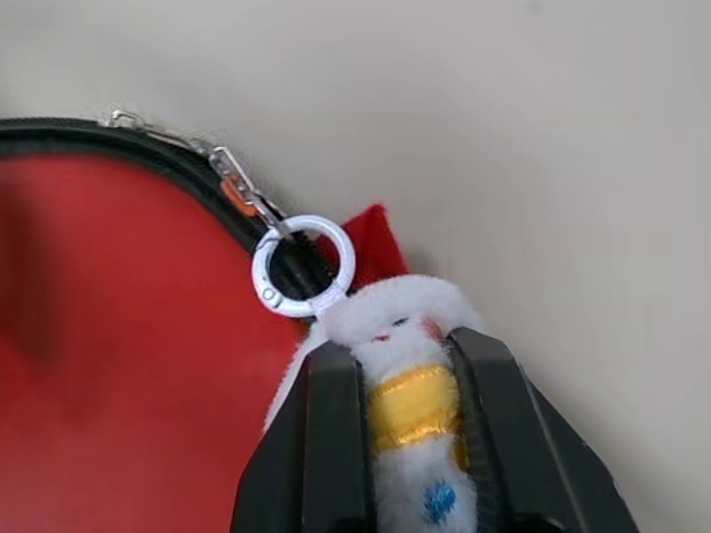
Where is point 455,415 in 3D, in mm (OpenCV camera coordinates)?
(13, 19, 77)

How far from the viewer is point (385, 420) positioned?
0.250ft

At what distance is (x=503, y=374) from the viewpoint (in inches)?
3.02

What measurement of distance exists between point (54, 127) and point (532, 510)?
0.447ft

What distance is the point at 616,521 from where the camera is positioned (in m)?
0.061

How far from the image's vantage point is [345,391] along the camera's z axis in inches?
2.96

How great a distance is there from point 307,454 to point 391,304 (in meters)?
0.035

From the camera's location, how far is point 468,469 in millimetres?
72

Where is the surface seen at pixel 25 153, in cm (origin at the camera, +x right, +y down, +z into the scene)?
(-8.0, -2.7, 14.6)

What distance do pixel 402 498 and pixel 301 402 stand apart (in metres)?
0.018

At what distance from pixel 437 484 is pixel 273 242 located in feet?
0.230

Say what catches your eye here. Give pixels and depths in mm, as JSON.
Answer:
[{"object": "fluffy charm", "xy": [416, 389], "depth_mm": 78}]

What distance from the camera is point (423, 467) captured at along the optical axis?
72 millimetres

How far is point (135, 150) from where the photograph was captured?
14.2 cm

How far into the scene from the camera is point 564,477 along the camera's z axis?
6.3 centimetres
